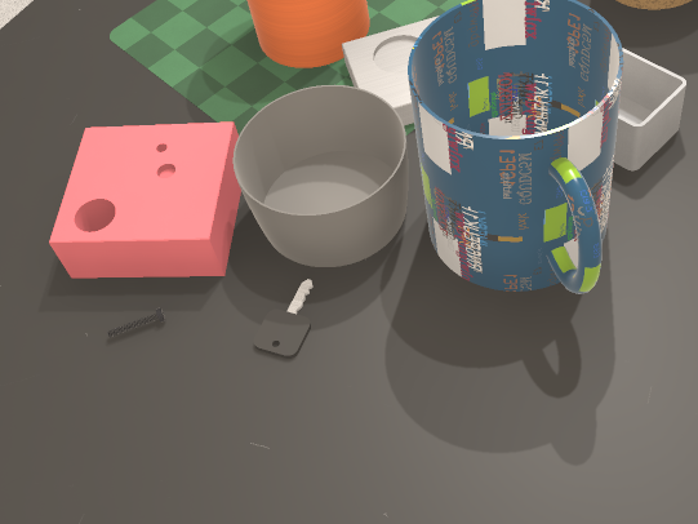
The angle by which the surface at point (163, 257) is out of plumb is 0°.
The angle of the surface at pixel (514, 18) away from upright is 0°.
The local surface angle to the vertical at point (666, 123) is 0°.
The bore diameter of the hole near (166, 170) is 1.0 centimetres.
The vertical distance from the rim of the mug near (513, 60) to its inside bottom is 10.1 centimetres.
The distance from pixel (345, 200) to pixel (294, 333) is 8.7 centimetres.
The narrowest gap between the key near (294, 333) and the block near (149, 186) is 3.8 centimetres.
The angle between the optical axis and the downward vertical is 38°.
